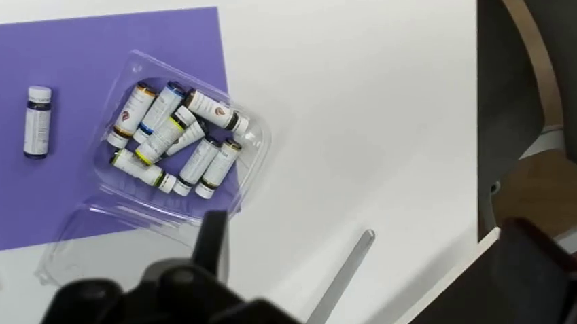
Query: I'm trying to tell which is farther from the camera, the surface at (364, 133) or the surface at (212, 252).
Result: surface at (364, 133)
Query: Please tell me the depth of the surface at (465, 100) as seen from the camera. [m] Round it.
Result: 0.70
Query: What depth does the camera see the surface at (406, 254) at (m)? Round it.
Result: 0.76
